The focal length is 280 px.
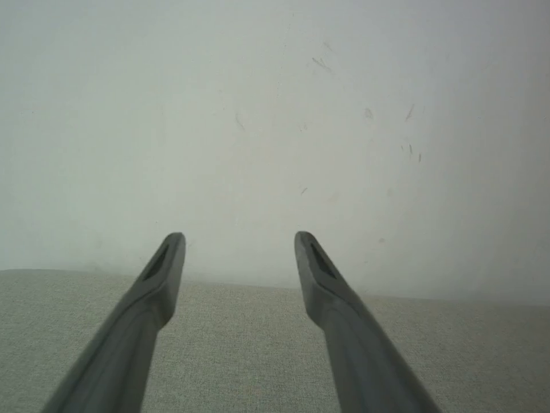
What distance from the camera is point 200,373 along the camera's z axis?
259mm

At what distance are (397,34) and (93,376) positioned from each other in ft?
1.70

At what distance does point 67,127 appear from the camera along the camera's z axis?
0.45 m

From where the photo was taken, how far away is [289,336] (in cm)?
32.1

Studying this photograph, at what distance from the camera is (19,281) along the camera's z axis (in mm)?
381

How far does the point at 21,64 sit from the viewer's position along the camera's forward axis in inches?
16.07

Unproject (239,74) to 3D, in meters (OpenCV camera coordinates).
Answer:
(-0.056, -0.205, 0.431)

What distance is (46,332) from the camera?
28.5cm

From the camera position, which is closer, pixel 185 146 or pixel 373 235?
pixel 185 146

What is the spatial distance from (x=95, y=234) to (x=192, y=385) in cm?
39.9

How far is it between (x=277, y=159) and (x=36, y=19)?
1.433 feet

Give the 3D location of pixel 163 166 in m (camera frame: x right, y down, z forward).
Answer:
(-0.193, -0.070, 0.478)

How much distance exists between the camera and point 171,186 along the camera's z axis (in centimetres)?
49.1

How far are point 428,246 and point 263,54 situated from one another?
44.2 cm

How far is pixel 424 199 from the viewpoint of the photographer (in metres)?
0.51

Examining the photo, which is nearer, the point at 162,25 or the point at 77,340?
the point at 77,340

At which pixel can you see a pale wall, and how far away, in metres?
(229, 115), 0.451 metres

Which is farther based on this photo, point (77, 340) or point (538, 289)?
point (538, 289)
